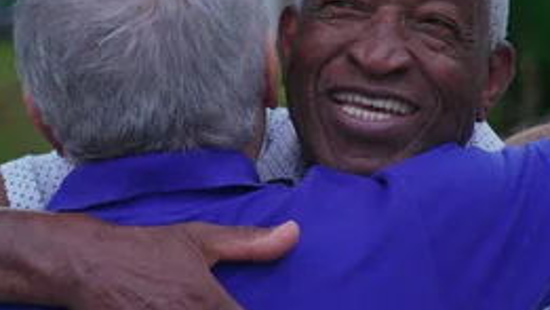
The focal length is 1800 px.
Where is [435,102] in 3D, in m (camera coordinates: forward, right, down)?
(2.44, 0.21, -0.07)

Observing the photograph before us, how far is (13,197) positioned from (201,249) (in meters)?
0.54

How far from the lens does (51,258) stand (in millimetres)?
2127

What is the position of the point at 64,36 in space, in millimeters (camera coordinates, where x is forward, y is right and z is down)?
(2105, -247, -139)

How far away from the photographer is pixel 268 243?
206 centimetres

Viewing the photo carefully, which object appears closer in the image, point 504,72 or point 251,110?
point 251,110

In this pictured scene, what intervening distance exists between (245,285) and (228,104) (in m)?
0.22

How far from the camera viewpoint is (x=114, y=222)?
217 centimetres

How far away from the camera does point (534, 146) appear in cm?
226

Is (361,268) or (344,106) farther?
(344,106)

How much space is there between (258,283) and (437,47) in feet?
1.68

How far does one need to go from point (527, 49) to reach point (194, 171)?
9450 millimetres

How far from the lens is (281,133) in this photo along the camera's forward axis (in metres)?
2.64

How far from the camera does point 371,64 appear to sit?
2.42 meters

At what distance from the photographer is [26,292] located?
2.14 metres

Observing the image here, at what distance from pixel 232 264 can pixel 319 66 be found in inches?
19.2

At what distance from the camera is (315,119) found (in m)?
2.51

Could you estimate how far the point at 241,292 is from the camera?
2088 millimetres

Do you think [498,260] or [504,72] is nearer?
[498,260]

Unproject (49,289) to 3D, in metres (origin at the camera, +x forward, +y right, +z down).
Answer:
(2.12, -0.27, 0.16)

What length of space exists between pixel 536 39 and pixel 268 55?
9190 millimetres
